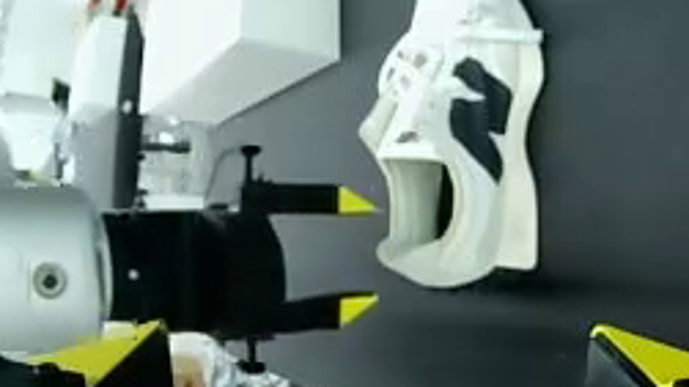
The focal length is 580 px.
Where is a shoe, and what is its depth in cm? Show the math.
Location: (462, 80)
Opposite edges: (366, 118), (528, 123)
Size in pixels = √((528 − 366)² + (123 − 118)²) = 162 px
Physical size ≈ 13.1 cm
Depth = focal length × physical size / size in pixels = 580 × 13.1 / 162 = 46.9 cm
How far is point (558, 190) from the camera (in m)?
0.443
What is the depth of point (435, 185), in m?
0.475
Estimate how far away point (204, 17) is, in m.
0.714
